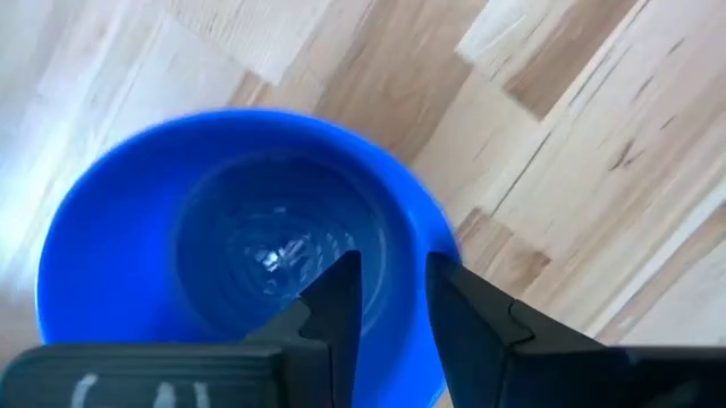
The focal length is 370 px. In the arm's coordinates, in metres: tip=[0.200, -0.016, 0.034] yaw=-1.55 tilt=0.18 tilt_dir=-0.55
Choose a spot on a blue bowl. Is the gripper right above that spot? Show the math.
Blue bowl: pixel (210, 215)
Going straight down, the gripper lands at: (385, 242)
Error right in the image ≈ -0.064 m
Error up in the image ≈ 0.010 m
Image right, in the arm's axes = (cos(yaw), sin(yaw)) = (cos(-1.55), sin(-1.55)) = (0.021, -1.000)
Image up, in the arm's axes = (-sin(yaw), cos(yaw)) = (1.000, 0.021)
Move = error right · image right + error up · image up = -0.064 · (0.021, -1.000) + 0.010 · (1.000, 0.021) = (0.009, 0.064) m
Goal = tip + move = (0.200, -0.016) + (0.009, 0.064) = (0.209, 0.048) m
Length of the move = √(0.009² + 0.064²) = 0.065 m
Lined up (within 0.02 m)? 0.065 ≥ 0.02, so no
